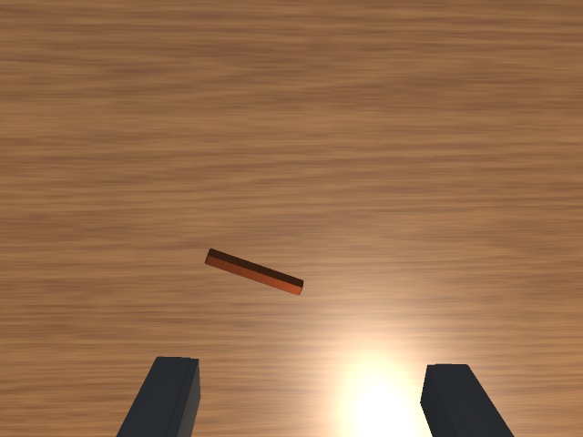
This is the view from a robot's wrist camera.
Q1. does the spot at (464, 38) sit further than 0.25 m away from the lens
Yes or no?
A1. no

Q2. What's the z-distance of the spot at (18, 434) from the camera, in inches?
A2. 10.1 in

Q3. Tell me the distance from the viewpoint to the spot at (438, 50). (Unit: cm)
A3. 19.1 cm

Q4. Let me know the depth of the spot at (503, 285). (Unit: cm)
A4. 23.3 cm

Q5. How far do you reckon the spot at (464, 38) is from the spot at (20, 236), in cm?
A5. 22.7 cm

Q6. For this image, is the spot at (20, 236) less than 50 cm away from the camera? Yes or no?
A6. yes

